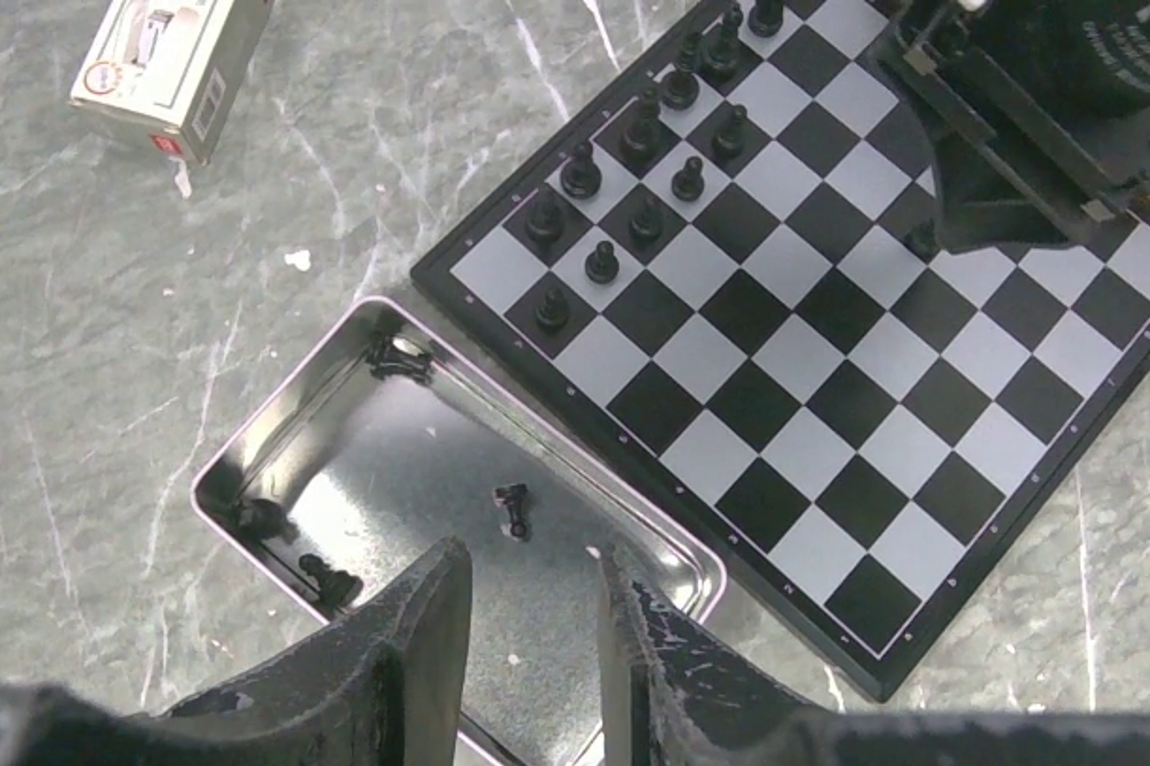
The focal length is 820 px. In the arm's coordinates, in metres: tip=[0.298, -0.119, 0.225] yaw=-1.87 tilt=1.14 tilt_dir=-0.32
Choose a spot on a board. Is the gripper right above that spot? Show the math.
Board: pixel (847, 396)
Where the gripper would land: (530, 616)
Error right in the image ≈ 0.143 m
Error up in the image ≈ 0.100 m
Image right, in the arm's axes = (cos(yaw), sin(yaw)) = (cos(-1.87), sin(-1.87)) = (-0.295, -0.956)
Image up, in the arm's axes = (-sin(yaw), cos(yaw)) = (0.956, -0.295)
Move = error right * image right + error up * image up = 0.143 * (-0.295, -0.956) + 0.100 * (0.956, -0.295) = (0.053, -0.166) m
New position = tip + move = (0.298, -0.119) + (0.053, -0.166) = (0.351, -0.285) m
Length of the move = sqrt(0.053^2 + (-0.166)^2) = 0.174 m
Lined up (within 0.02 m)? 0.174 >= 0.02, so no
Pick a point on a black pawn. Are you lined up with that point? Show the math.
Black pawn: pixel (605, 262)
Where the gripper would land: (530, 616)
Error right in the image ≈ 0.031 m
Error up in the image ≈ 0.159 m
Image right, in the arm's axes = (cos(yaw), sin(yaw)) = (cos(-1.87), sin(-1.87)) = (-0.295, -0.956)
Image up, in the arm's axes = (-sin(yaw), cos(yaw)) = (0.956, -0.295)
Move = error right * image right + error up * image up = 0.031 * (-0.295, -0.956) + 0.159 * (0.956, -0.295) = (0.143, -0.077) m
New position = tip + move = (0.298, -0.119) + (0.143, -0.077) = (0.441, -0.196) m
Length of the move = sqrt(0.143^2 + (-0.077)^2) = 0.162 m
Lined up (within 0.02 m)? 0.162 >= 0.02, so no
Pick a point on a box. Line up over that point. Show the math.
Box: pixel (160, 74)
Where the gripper would land: (530, 616)
Error right in the image ≈ -0.176 m
Error up in the image ≈ 0.240 m
Image right, in the arm's axes = (cos(yaw), sin(yaw)) = (cos(-1.87), sin(-1.87)) = (-0.295, -0.956)
Image up, in the arm's axes = (-sin(yaw), cos(yaw)) = (0.956, -0.295)
Move = error right * image right + error up * image up = -0.176 * (-0.295, -0.956) + 0.240 * (0.956, -0.295) = (0.281, 0.097) m
New position = tip + move = (0.298, -0.119) + (0.281, 0.097) = (0.579, -0.022) m
Length of the move = sqrt(0.281^2 + 0.097^2) = 0.297 m
Lined up to begin with (within 0.02 m)? 0.297 >= 0.02, so no
